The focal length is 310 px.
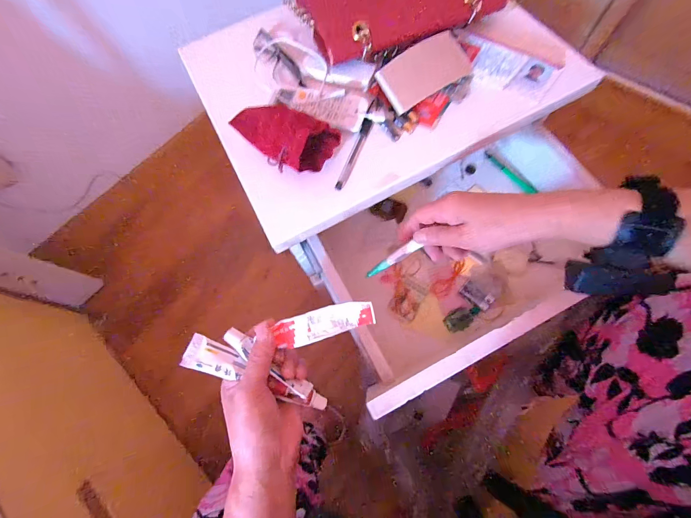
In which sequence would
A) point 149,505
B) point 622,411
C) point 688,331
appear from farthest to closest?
point 149,505
point 622,411
point 688,331

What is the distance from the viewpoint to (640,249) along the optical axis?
0.812 ft

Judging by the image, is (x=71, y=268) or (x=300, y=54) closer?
(x=300, y=54)

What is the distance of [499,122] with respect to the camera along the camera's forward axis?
1.297 ft

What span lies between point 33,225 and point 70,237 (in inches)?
3.08

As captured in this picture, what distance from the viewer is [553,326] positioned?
1.686 ft

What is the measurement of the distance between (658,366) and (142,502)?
763mm

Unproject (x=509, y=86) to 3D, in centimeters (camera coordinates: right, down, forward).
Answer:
(21.5, -22.6, 39.9)

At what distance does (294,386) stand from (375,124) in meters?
0.318

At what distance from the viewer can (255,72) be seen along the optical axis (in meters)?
0.441

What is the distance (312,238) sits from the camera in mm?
428

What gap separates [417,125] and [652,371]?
1.244 feet

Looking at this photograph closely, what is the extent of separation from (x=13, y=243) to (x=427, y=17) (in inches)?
38.98

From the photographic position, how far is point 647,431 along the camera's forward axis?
0.332 m

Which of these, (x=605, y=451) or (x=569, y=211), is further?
(x=605, y=451)

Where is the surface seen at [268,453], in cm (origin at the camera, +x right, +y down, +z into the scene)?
(-6.2, 15.8, 24.8)

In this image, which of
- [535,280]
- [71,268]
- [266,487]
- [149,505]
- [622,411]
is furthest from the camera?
[71,268]

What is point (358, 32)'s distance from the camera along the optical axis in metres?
0.396

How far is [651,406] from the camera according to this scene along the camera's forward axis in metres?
0.327

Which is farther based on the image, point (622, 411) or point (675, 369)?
point (622, 411)

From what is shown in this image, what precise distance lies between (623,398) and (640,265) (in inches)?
7.84

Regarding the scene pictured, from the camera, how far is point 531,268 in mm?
472

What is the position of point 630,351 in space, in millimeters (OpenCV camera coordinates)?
(321, 104, 344)
